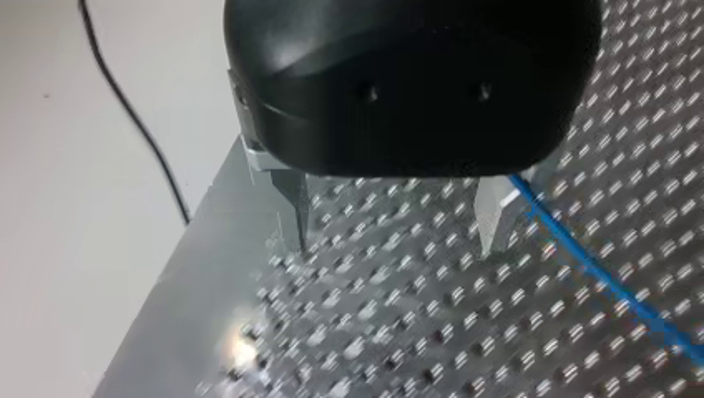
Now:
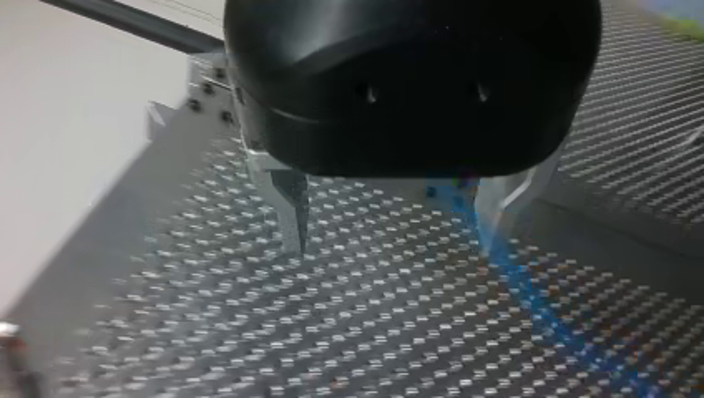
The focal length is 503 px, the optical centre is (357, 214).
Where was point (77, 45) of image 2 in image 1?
out of view
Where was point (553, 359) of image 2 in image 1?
out of view
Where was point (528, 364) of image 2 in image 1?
out of view
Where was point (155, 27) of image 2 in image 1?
out of view
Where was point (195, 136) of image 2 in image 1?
out of view
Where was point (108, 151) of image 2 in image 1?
out of view
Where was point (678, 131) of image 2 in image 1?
out of view
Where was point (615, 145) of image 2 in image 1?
out of view
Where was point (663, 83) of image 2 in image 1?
out of view
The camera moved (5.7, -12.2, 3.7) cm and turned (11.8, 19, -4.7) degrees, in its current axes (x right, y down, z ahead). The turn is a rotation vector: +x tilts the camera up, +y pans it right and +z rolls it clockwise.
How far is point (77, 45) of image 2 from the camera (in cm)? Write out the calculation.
Match in image 1: out of view, so can't triangulate
Depth ≈ 51.7 cm
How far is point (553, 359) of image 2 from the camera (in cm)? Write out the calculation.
Match in image 1: out of view, so can't triangulate
Depth ≈ 40.7 cm
